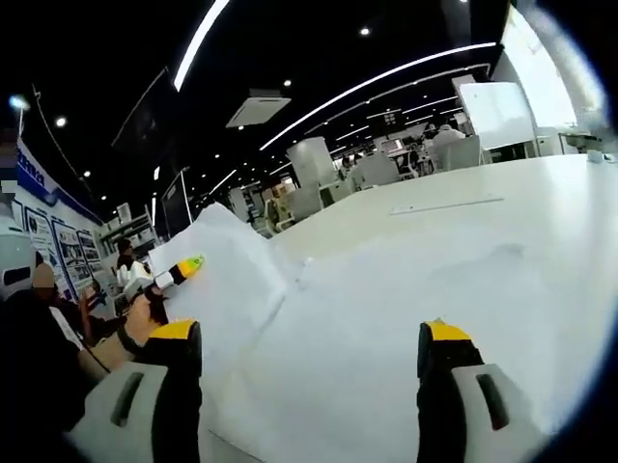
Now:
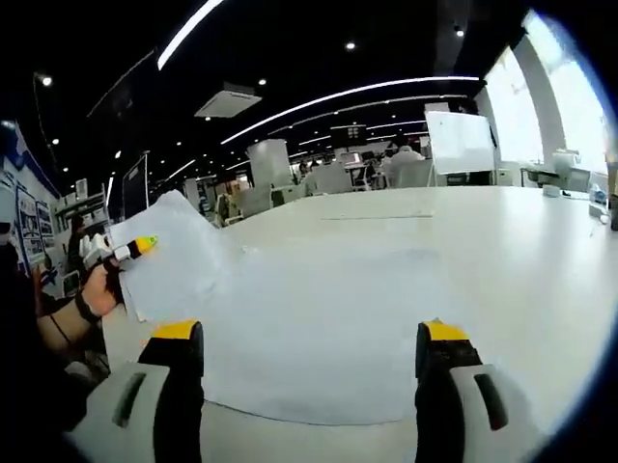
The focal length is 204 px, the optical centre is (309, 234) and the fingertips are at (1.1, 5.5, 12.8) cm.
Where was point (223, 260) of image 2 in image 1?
[279, 277]
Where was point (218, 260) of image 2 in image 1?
[273, 277]
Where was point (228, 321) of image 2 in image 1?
[288, 346]
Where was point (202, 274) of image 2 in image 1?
[256, 294]
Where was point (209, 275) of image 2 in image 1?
[264, 295]
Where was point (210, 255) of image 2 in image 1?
[264, 271]
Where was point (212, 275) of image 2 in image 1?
[268, 295]
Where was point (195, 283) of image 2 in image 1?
[249, 305]
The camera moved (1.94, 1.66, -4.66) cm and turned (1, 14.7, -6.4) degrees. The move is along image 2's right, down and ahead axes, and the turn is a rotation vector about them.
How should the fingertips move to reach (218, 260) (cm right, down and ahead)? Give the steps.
Match in image 1: (273, 277)
Lens distortion: small
Without the rotation = (273, 277) rotated by (-1, -14.7, 6.4) degrees = (210, 277)
Disparity in y = 277 - 260 = 17 px
Pixels from centre = 277 - 234 = 43 px
Depth = (focal length * move down - pixels from centre * move ahead) / disparity = (204 * 1.66 - 43 * (-4.66)) / 17 = (338.64 - (-200.38)) / 17 = 539.02 / 17 = 31.7 cm
Right of the camera ≈ -15.3 cm
Down from the camera ≈ 4.5 cm
Offset = (right, down, depth) - fingertips = (-15.3, 4.5, 31.7) - (1.1, 5.5, 12.8) = (-16.4, -1.0, 18.9) cm
Between the fingers? no
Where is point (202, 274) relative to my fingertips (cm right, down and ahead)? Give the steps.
Match in image 1: (256, 294)
Lens distortion: too large to triangulate
Depth ≈ 29.9 cm
Right of the camera ≈ -17.7 cm
Down from the camera ≈ 6.6 cm
Offset = (right, down, depth) - fingertips = (-17.7, 6.6, 29.9) - (1.1, 5.5, 12.8) = (-18.8, 1.1, 17.1) cm
Between the fingers? no
